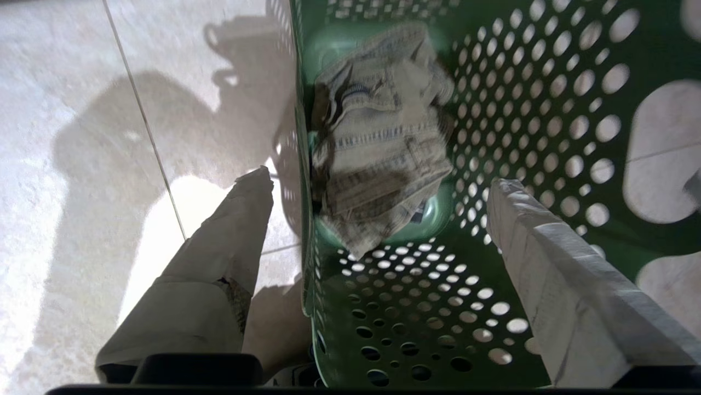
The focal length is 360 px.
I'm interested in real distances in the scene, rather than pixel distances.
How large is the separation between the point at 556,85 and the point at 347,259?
12.70 inches

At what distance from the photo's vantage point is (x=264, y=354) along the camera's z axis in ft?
1.977

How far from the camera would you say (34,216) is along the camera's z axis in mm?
496

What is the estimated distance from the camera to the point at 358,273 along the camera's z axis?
46.6 cm

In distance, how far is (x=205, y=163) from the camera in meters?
0.532

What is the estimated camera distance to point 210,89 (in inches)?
20.25

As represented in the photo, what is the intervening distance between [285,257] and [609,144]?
458 mm

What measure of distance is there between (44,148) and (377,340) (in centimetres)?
50.5

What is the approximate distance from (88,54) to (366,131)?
15.07 inches

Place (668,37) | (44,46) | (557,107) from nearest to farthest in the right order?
(668,37) < (557,107) < (44,46)

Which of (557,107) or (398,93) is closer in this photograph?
(557,107)

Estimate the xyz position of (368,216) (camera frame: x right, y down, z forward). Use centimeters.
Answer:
(2.7, 2.3, 48.4)

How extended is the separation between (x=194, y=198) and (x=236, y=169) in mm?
76

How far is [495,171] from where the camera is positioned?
431mm

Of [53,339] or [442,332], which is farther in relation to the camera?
[53,339]

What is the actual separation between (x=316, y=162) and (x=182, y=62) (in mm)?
240

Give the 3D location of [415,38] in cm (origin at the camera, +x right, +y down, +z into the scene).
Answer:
(9.5, -22.6, 49.8)

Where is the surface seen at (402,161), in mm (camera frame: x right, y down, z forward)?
(73, -52, 476)

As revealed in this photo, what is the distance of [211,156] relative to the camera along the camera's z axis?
533 millimetres

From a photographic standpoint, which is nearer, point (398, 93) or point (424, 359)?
point (424, 359)

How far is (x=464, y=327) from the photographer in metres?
0.357

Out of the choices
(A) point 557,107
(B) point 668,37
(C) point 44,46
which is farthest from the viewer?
(C) point 44,46

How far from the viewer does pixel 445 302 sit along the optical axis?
0.397 meters
